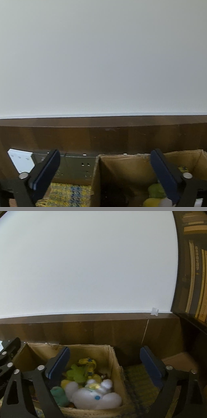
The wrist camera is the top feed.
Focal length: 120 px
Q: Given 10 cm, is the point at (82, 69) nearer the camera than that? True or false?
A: False
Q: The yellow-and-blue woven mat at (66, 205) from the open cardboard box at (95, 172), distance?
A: The distance is about 17.0 cm.
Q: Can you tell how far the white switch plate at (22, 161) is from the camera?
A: About 24.2 cm.
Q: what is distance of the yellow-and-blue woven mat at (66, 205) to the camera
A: About 22.0 cm.
